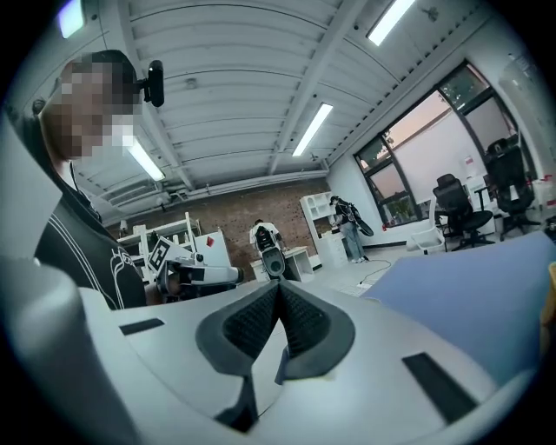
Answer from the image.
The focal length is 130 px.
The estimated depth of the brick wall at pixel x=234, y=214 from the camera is 2.9 m.
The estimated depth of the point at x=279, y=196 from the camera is 3.4 m.
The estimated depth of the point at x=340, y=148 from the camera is 3.1 m.
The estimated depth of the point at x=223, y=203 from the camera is 2.9 m.
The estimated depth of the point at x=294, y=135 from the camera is 2.4 m.
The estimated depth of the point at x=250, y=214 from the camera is 3.0 m.
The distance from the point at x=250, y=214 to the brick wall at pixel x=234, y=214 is 0.4 m.
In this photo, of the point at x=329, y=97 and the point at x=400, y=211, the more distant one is the point at x=400, y=211.
